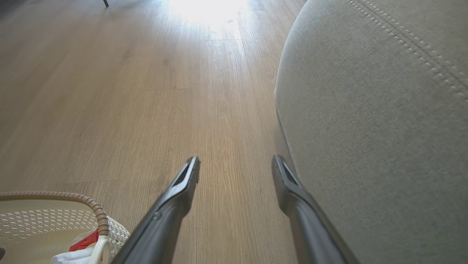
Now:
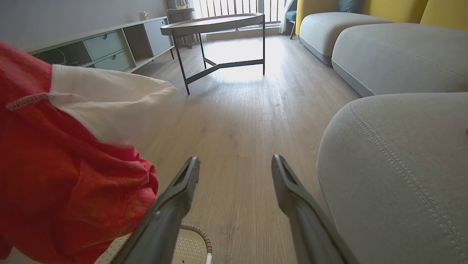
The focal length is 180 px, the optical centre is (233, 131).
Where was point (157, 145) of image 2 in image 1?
[56, 79]
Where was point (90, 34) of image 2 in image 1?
out of view
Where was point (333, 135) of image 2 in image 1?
[305, 34]
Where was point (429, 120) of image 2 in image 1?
out of view
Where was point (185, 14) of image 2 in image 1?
out of view
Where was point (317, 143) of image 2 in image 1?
[276, 69]
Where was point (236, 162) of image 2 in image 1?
[172, 96]
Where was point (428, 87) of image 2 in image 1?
out of view
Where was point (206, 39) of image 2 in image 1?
out of view
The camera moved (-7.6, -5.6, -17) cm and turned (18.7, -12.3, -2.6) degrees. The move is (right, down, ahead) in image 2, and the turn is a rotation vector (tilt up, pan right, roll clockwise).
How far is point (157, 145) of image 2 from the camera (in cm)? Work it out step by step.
Match in image 1: (56, 79)
Lens distortion: too large to triangulate
Depth ~ 92.5 cm
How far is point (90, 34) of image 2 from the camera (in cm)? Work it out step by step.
Match in image 1: out of view, so can't triangulate
Depth ~ 119.9 cm
